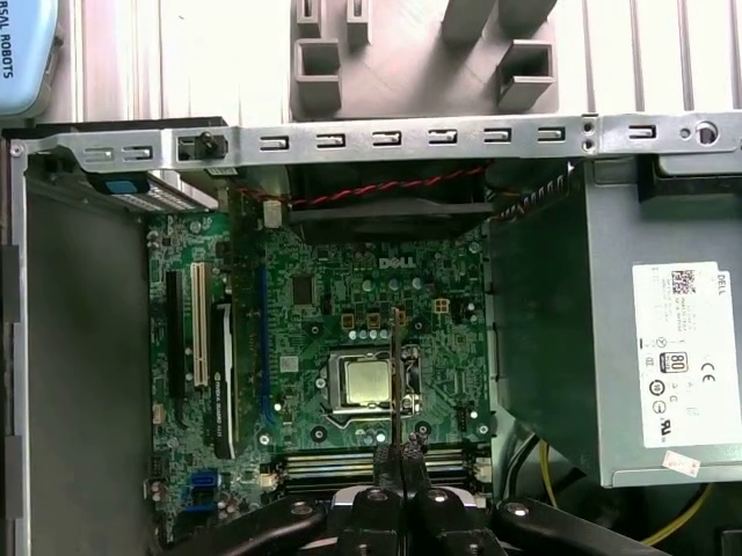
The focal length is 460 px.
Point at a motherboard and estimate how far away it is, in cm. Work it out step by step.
Position in the image: (271, 327)
Endpoints: (152, 372), (485, 361)
Apparent size = √((485 − 152)² + (372 − 361)²) = 333 px
Physical size ≈ 24.3 cm
Depth = focal length × physical size / apparent size = 460 × 24.3 / 333 = 33.6 cm
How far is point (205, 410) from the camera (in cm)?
33.1
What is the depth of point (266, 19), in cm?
35.9
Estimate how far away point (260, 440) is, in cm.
33.0
